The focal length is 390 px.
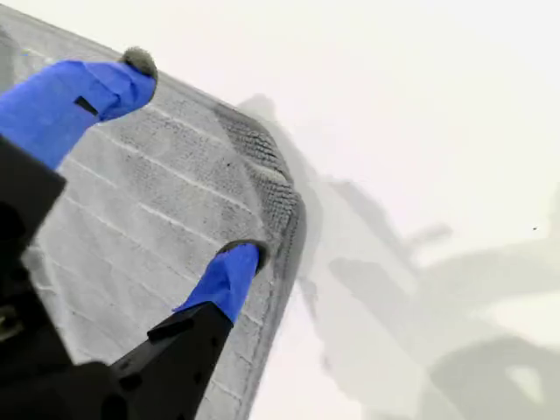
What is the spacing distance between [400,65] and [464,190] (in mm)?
48

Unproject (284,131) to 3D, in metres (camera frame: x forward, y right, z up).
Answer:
(0.165, 0.001, 0.032)

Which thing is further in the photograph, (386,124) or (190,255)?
(190,255)

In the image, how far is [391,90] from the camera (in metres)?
0.140

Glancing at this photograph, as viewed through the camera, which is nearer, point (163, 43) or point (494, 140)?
point (494, 140)

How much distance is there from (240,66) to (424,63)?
0.254ft

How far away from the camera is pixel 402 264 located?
5.86 inches

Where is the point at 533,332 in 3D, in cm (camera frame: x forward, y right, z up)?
(13.0, 8.2, -4.0)

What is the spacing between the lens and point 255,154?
0.564 feet

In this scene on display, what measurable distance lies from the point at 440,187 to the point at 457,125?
0.021 m

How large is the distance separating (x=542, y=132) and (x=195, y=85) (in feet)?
0.459

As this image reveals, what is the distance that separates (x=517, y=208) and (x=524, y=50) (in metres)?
0.048

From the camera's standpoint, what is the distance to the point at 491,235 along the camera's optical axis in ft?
0.430

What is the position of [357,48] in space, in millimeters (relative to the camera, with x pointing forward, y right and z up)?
(143, 27, 58)

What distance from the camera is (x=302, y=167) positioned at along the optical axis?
163 millimetres

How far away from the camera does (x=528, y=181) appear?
123mm

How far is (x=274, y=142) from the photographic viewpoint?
168 millimetres

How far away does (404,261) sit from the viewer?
0.148 m

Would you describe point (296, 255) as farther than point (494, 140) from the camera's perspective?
Yes

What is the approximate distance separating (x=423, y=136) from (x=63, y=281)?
0.743ft

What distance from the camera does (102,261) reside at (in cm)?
22.9
